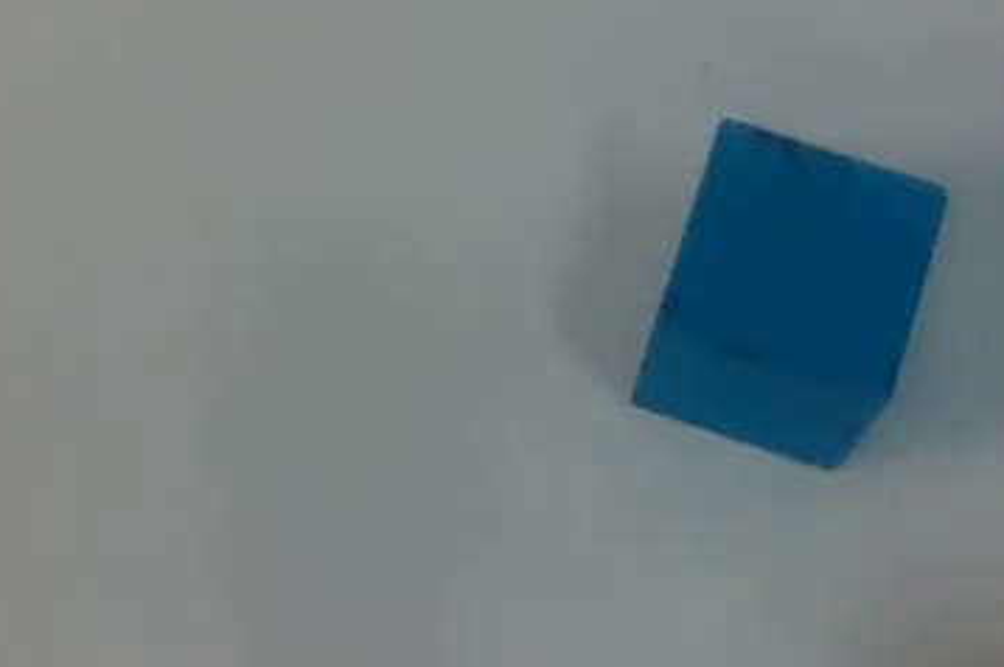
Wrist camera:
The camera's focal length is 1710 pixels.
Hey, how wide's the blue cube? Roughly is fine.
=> 5 cm.
